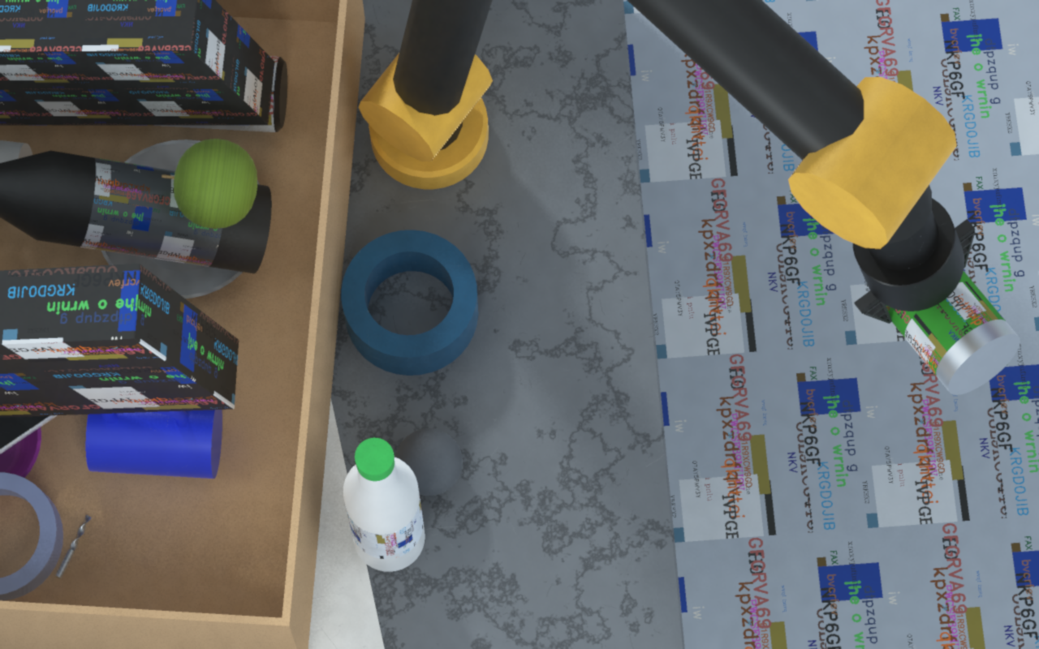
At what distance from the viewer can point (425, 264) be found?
259.9cm

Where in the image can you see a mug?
(156, 443)

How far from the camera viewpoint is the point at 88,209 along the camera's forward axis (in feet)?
8.163

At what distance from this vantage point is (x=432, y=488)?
2.514m

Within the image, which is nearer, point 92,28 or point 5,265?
point 92,28

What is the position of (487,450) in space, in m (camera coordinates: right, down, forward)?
(-0.027, 0.107, 2.565)

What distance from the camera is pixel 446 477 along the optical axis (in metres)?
2.511

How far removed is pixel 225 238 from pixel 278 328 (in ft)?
0.370

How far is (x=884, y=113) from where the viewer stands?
2.003 metres

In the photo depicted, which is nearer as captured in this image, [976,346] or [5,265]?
[976,346]

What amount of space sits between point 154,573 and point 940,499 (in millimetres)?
1137

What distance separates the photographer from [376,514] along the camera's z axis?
2385mm

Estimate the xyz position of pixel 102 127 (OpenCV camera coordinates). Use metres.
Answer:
(-0.368, -0.174, 2.662)

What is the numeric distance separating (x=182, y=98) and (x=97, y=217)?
0.122 metres

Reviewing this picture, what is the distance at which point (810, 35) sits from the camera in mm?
3550

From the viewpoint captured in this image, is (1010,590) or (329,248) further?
(1010,590)

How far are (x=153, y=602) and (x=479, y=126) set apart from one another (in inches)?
19.64

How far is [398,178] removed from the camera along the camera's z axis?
8.646 ft
